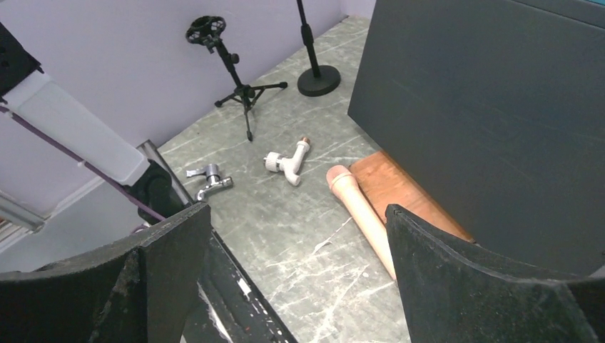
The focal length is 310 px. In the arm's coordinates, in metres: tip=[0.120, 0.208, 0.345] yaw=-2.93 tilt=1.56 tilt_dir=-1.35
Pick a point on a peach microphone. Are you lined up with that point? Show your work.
Peach microphone: at (341, 180)
Spot straight below the gripper: below the image
Error right in the image ≈ -0.015 m
Error up in the image ≈ 0.239 m
Image right, in the arm's axes = (cos(yaw), sin(yaw)) = (cos(-2.93), sin(-2.93)) = (-0.978, -0.210)
Image up, in the arm's axes = (-sin(yaw), cos(yaw)) = (0.210, -0.978)
Move = error right × image right + error up × image up = -0.015 × (-0.978, -0.210) + 0.239 × (0.210, -0.978) = (0.065, -0.231) m
Target = tip + move = (0.120, 0.208) + (0.065, -0.231) = (0.185, -0.023) m
Distance to move = √(0.065² + (-0.231)²) = 0.240 m
Lined up (within 0.02 m)? 0.240 ≥ 0.02, so no
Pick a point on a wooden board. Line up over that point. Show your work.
Wooden board: at (387, 185)
Spot straight below the gripper: below the image
Error right in the image ≈ 0.060 m
Error up in the image ≈ 0.240 m
Image right, in the arm's axes = (cos(yaw), sin(yaw)) = (cos(-2.93), sin(-2.93)) = (-0.978, -0.210)
Image up, in the arm's axes = (-sin(yaw), cos(yaw)) = (0.210, -0.978)
Move = error right × image right + error up × image up = 0.060 × (-0.978, -0.210) + 0.240 × (0.210, -0.978) = (-0.008, -0.247) m
Target = tip + move = (0.120, 0.208) + (-0.008, -0.247) = (0.112, -0.039) m
Distance to move = √((-0.008)² + (-0.247)²) = 0.247 m
Lined up to begin with (within 0.02 m)? 0.247 ≥ 0.02, so no
